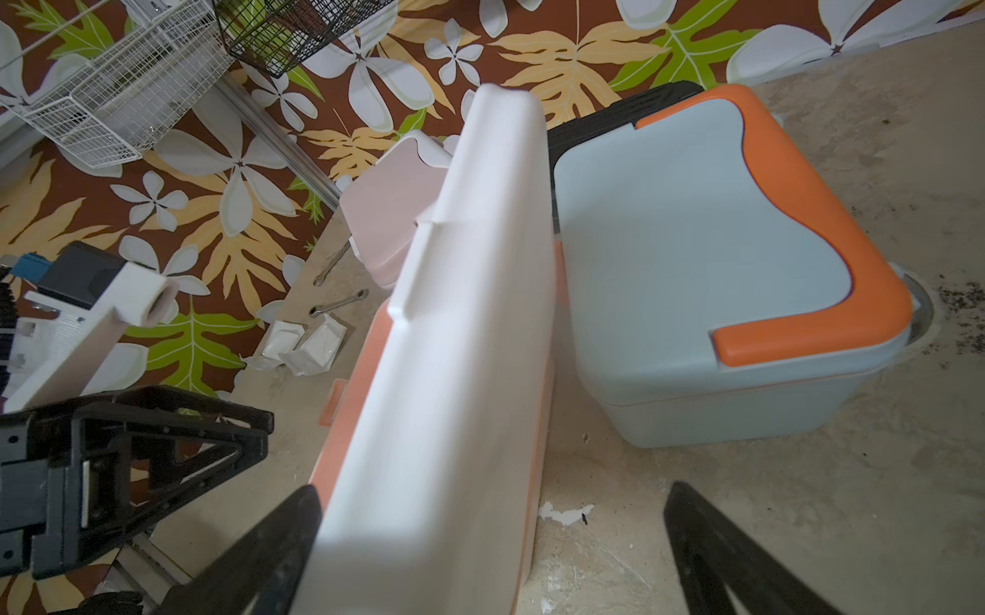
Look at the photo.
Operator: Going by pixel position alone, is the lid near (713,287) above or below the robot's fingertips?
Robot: Above
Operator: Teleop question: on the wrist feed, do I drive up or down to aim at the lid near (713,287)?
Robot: Up
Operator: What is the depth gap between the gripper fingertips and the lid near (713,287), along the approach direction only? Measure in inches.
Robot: Approx. 4.4 inches
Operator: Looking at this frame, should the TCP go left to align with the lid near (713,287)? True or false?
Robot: False
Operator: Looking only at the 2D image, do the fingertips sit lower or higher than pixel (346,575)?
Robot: Higher
